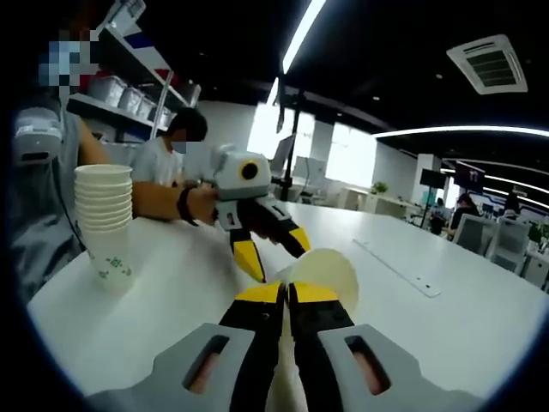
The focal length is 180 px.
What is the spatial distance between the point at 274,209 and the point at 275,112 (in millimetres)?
5205

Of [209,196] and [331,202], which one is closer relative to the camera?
[209,196]

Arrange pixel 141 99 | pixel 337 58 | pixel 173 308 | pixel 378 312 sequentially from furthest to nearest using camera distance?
1. pixel 337 58
2. pixel 141 99
3. pixel 378 312
4. pixel 173 308

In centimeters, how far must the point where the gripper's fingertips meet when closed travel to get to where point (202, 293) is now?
13.6

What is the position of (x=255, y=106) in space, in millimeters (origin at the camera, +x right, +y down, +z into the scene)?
(-786, -2726, 4711)

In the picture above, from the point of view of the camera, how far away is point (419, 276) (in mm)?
286

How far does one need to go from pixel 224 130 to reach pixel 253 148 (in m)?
1.004

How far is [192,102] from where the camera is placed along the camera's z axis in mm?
2815

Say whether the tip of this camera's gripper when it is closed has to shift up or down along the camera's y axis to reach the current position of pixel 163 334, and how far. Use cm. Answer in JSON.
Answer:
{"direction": "down", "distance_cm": 6.8}

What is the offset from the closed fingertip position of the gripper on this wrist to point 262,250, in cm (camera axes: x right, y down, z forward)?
(-5.1, 4.0, 21.8)

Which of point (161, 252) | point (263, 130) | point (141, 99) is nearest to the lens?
point (161, 252)

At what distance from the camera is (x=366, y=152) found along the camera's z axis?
5.312 metres

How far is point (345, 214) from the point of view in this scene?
844 millimetres

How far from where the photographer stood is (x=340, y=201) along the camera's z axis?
193.52 inches

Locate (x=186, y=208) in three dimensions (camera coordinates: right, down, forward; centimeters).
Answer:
(-18.3, 1.3, 31.3)

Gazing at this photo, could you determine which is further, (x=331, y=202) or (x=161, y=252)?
(x=331, y=202)

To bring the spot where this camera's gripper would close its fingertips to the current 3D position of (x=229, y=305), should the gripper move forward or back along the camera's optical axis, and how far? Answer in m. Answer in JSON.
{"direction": "forward", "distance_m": 0.053}

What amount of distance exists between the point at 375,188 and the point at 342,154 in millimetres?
1680

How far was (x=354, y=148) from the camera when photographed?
525.0cm

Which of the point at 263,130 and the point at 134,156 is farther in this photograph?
the point at 263,130

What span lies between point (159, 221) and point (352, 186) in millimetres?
5635

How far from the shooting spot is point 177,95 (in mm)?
2091

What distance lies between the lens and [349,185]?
5.371m

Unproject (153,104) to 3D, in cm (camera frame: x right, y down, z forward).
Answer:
(-158.1, -118.8, 156.6)

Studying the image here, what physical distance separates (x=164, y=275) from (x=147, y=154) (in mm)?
921

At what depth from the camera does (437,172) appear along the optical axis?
259.8 cm

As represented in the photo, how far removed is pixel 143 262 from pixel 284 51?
11.041ft
